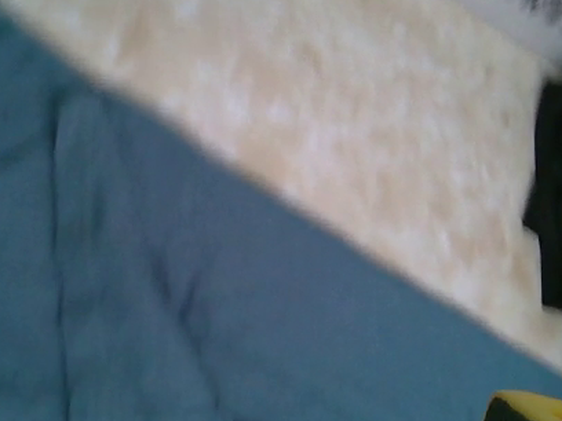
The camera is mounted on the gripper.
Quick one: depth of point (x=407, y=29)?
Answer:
~45.7 cm.
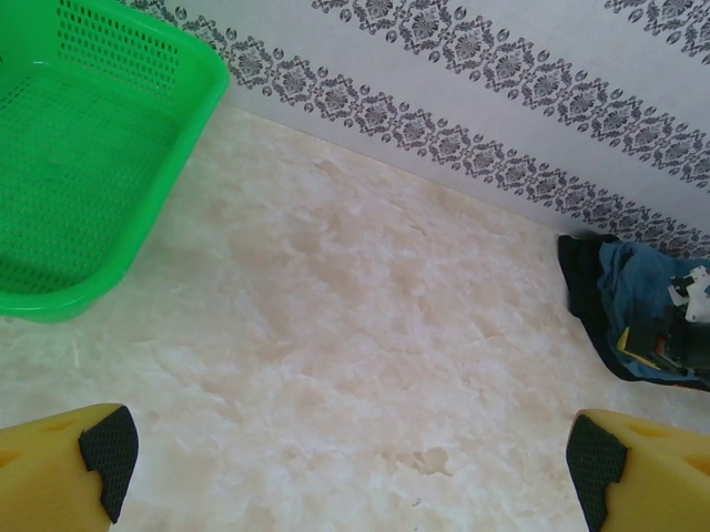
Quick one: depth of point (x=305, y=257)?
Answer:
~51.4 cm.
